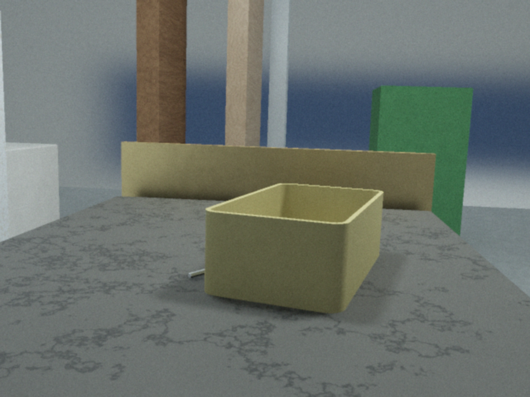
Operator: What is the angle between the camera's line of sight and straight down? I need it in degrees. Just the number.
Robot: 81
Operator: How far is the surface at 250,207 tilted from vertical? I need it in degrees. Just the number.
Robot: 0
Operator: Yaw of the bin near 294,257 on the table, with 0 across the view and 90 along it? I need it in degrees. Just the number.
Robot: 70
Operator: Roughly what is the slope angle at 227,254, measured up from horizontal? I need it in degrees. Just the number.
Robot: 90
